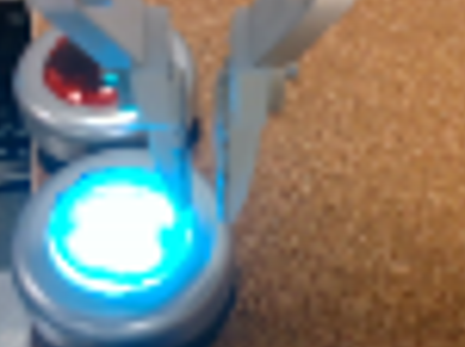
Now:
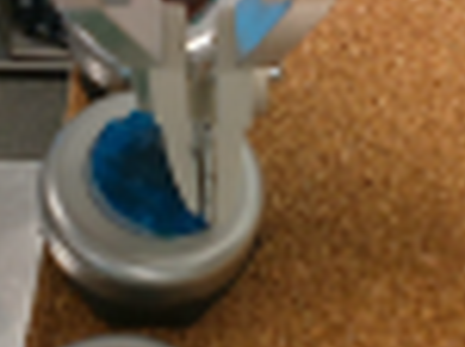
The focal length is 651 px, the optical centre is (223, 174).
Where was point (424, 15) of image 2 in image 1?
[349, 54]
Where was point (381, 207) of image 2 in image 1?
[347, 229]
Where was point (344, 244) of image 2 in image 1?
[320, 269]
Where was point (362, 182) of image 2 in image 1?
[325, 209]
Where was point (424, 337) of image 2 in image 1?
[413, 342]
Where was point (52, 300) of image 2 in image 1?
out of view
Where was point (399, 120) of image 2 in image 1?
[347, 148]
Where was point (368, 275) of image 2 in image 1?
[349, 293]
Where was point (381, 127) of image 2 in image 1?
[331, 157]
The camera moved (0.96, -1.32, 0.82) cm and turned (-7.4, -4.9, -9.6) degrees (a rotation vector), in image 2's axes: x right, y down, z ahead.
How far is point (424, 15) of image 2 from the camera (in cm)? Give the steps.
Same point in image 1: (349, 54)
Lens distortion: small
With the camera's turn undone = (349, 54) rotated by (7.4, 4.9, 9.6) degrees = (439, -10)
Disparity in y = -10 - 15 = -25 px
Pixels from centre = -10 - 174 = -184 px
Depth = (focal length * move down - pixels from centre * move ahead) / disparity = (651 * (-1.32) - (-184) * 0.82) / (-25) = (-859.32 - (-150.88)) / (-25) = -708.44 / (-25) = 28.3 cm
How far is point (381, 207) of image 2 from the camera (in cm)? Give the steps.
Same point in image 1: (347, 229)
Lens distortion: small
With the camera's turn undone = (347, 229) rotated by (7.4, 4.9, 9.6) degrees = (401, 170)
Disparity in y = 170 - 207 = -37 px
Pixels from centre = 170 - 174 = -4 px
Depth = (focal length * move down - pixels from centre * move ahead) / disparity = (651 * (-1.32) - (-4) * 0.82) / (-37) = (-859.32 - (-3.28)) / (-37) = -856.04 / (-37) = 23.1 cm
